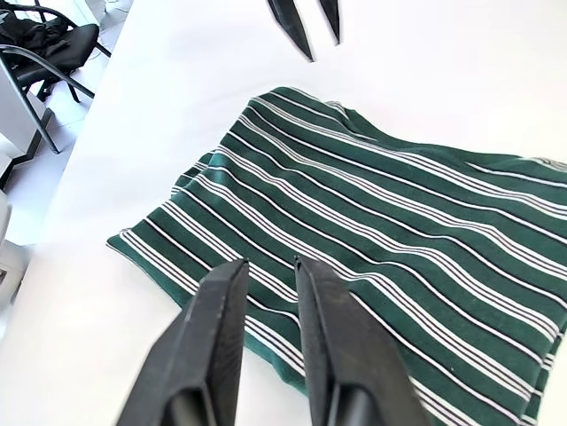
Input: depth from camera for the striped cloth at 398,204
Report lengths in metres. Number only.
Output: 0.205
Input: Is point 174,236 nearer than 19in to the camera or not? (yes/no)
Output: Yes
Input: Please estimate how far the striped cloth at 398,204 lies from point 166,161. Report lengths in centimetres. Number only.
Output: 23.1
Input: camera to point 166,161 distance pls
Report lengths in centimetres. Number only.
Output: 28.4
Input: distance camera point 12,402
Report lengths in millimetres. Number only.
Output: 197
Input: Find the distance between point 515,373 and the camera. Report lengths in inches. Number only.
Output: 5.6
